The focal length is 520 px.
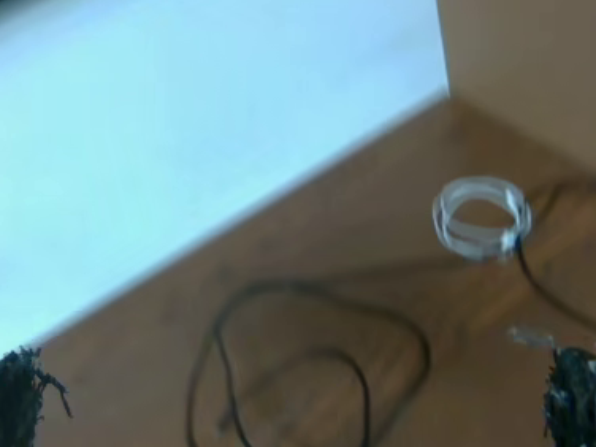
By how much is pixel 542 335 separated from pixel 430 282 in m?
0.13

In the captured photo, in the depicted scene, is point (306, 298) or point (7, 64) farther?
point (306, 298)

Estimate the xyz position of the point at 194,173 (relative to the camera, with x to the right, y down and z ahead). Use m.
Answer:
(-0.141, -0.068, 0.692)

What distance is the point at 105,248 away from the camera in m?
0.68

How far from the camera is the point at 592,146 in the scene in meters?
0.64

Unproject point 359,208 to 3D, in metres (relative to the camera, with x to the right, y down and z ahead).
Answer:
(0.084, -0.021, 0.721)

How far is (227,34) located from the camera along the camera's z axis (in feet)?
2.01

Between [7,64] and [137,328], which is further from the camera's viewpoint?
[137,328]

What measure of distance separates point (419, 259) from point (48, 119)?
0.46 m

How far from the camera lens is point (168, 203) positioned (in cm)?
69.6

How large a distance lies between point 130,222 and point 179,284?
0.11 meters

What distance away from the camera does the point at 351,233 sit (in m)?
0.69

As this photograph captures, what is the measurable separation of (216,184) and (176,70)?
17.5 cm

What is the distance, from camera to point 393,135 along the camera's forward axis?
0.81m

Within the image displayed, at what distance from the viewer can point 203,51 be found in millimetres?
608

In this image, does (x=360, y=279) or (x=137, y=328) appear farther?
(x=137, y=328)

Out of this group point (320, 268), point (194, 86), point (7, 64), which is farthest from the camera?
point (320, 268)

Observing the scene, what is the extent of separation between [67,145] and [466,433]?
52.1cm

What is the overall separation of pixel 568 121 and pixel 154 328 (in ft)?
1.94

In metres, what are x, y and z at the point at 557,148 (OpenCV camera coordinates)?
(0.343, -0.100, 0.688)

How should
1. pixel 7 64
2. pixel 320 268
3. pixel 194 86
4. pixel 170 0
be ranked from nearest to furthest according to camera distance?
pixel 7 64, pixel 170 0, pixel 194 86, pixel 320 268

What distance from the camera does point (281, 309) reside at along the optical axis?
2.100 ft

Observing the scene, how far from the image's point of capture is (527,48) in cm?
63.4
